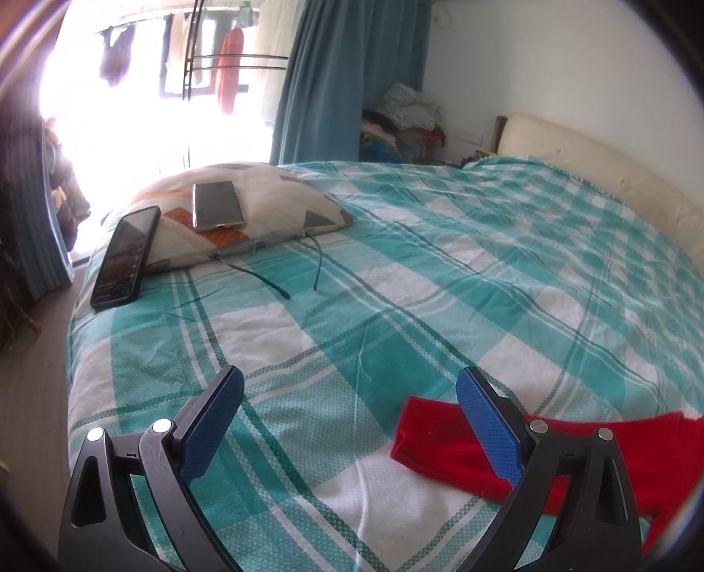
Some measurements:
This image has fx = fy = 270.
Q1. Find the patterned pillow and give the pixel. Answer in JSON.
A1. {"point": [247, 207]}

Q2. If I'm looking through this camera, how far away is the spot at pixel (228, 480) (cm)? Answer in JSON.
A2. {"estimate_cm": 11.8}

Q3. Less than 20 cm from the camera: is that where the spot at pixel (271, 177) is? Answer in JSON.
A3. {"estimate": false}

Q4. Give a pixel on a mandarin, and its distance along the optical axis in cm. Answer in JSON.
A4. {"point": null, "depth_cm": null}

